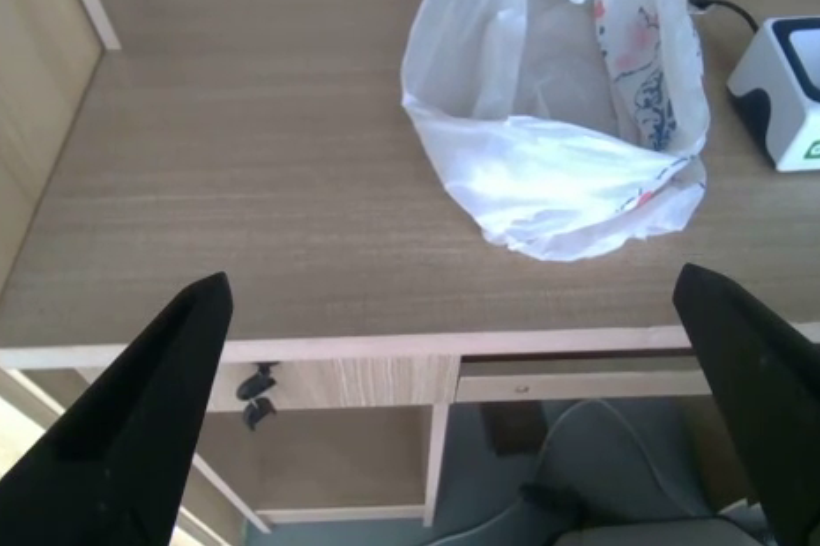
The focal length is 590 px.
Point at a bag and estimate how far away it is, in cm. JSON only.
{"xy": [556, 99], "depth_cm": 50.5}
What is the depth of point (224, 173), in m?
0.464
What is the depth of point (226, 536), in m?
0.906
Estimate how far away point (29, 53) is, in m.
0.441
